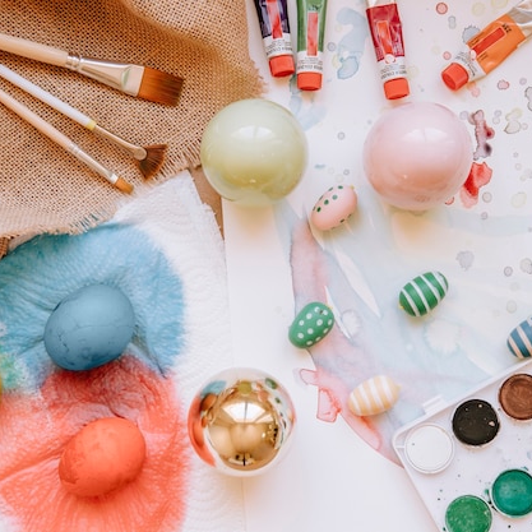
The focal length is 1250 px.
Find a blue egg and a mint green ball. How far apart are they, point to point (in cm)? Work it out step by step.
Blue egg: pixel (89, 328), depth ~ 70.9 cm
Mint green ball: pixel (253, 152), depth ~ 70.2 cm
Difference across the image ~ 13.6 cm
Depth difference = 70.9 - 70.2 = 0.7 cm
Total distance = sqrt(difference across the image**2 + depth difference**2) = sqrt(13.6**2 + 0.7**2) = 13.6 cm
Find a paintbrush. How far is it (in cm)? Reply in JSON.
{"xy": [12, 105], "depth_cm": 73.8}
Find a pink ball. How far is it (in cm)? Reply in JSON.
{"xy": [417, 156], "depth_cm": 70.2}
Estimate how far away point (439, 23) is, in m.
0.771
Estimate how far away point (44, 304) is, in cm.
75.3
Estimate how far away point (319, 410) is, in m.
0.752
